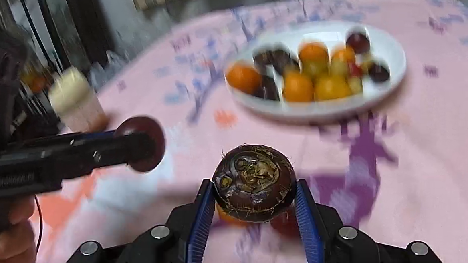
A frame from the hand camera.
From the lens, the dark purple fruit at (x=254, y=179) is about 11.1 cm away.
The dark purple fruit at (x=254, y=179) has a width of 4.0 cm.
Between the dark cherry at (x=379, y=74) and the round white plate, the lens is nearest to the dark cherry.
